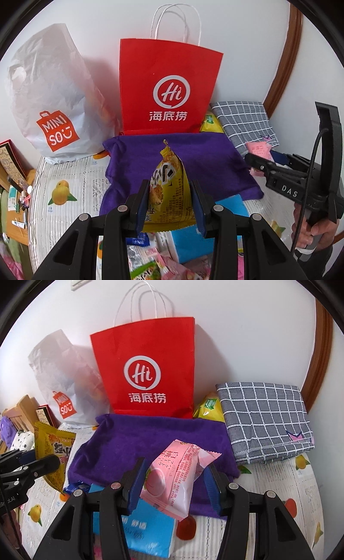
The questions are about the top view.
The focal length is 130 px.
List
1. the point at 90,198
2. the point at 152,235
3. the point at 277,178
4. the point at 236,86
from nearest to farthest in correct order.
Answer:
1. the point at 277,178
2. the point at 152,235
3. the point at 90,198
4. the point at 236,86

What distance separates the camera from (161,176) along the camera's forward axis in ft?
0.304

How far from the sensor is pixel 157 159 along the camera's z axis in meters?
0.331

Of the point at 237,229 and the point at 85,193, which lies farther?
the point at 85,193

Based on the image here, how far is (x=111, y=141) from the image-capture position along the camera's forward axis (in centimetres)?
29.7

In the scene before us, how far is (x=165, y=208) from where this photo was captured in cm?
9.5

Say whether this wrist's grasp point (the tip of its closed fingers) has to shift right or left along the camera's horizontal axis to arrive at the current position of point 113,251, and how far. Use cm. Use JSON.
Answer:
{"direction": "left", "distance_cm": 2.4}

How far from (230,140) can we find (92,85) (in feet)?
1.320

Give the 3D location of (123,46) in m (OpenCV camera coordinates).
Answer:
(-0.083, -0.182, 0.172)

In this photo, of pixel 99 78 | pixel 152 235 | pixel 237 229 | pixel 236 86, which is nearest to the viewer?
pixel 237 229

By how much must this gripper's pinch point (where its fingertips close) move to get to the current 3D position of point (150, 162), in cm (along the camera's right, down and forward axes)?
(-4.6, -0.4, 19.1)

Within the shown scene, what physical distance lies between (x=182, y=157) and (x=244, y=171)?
177 mm

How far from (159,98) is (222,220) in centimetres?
27.0

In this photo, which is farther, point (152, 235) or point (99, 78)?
point (99, 78)

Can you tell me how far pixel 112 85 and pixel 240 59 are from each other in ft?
1.456

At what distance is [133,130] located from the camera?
1.074ft

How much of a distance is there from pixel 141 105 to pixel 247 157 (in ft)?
0.772

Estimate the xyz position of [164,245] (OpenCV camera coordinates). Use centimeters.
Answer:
(-1.0, 17.3, 19.6)

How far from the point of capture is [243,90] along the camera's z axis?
45.7 centimetres

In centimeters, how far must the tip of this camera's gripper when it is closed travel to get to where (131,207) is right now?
6.1

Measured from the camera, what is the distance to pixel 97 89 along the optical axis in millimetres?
254

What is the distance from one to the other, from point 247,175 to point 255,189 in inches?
1.78

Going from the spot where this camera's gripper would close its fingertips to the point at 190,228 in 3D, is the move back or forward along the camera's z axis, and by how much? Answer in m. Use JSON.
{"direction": "forward", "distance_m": 0.043}

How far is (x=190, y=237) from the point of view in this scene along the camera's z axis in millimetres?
164

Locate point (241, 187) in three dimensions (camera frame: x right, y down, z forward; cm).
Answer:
(18.4, 9.6, 29.3)

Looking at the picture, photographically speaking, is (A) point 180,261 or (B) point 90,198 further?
(B) point 90,198

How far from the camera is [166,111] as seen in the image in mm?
308
